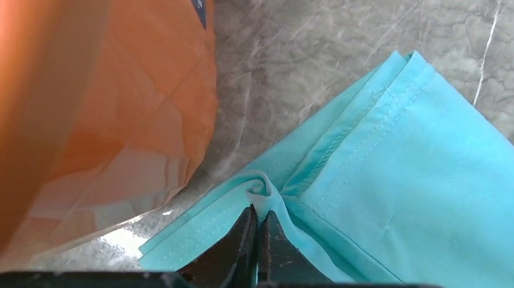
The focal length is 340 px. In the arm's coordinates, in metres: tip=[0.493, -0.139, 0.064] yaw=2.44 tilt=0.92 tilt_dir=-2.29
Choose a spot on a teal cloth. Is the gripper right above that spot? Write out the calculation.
Teal cloth: at (396, 187)
Spot straight below the gripper: (264, 211)
Gap right in the image ≈ 0.076 m
Gap up in the image ≈ 0.014 m
Image right, in the arm's axes = (cos(yaw), sin(yaw)) = (cos(2.44), sin(2.44)) = (-0.764, 0.645)
Image up, in the arm's axes = (-sin(yaw), cos(yaw)) = (-0.645, -0.764)
Move = gap right × image right + gap up × image up = 0.076 × (-0.764, 0.645) + 0.014 × (-0.645, -0.764) = (-0.067, 0.038) m
New position = tip + move = (0.493, -0.139) + (-0.067, 0.038) = (0.426, -0.101) m
Distance to move = √((-0.067)² + 0.038²) = 0.077 m
Lined up (within 0.02 m)? 0.077 ≥ 0.02, so no
